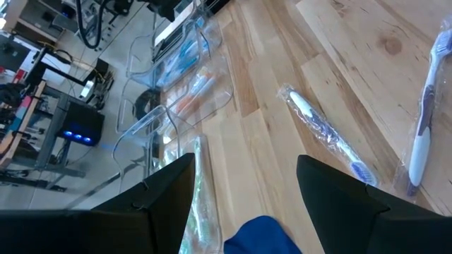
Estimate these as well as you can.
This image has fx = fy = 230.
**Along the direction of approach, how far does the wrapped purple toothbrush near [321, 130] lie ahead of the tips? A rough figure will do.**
19 centimetres

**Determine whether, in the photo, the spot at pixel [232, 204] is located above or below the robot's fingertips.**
below

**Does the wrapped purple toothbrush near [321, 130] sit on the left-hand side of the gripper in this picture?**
nope

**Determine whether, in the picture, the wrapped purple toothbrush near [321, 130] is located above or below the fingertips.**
above

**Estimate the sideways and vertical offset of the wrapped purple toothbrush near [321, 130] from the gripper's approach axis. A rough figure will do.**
right: 12 centimetres, then down: 5 centimetres

